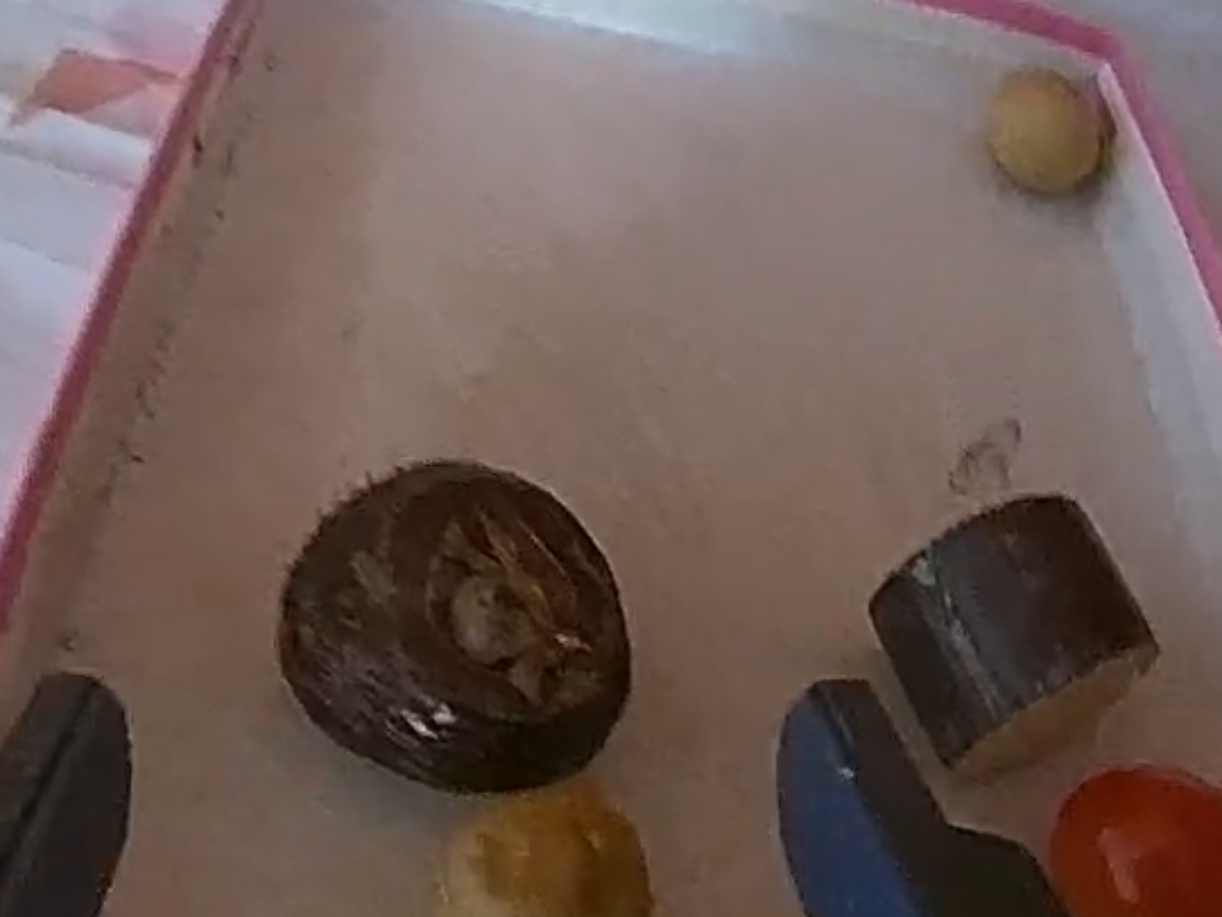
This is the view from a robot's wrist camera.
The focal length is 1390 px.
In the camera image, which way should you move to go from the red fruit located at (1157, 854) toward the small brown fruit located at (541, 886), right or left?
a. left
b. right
a

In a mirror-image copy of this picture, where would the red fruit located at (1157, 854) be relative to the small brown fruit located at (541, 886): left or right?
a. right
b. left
b

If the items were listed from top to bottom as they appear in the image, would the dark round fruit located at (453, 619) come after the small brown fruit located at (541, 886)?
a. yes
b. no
b

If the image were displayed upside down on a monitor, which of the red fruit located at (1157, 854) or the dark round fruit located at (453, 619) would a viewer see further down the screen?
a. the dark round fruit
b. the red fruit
a

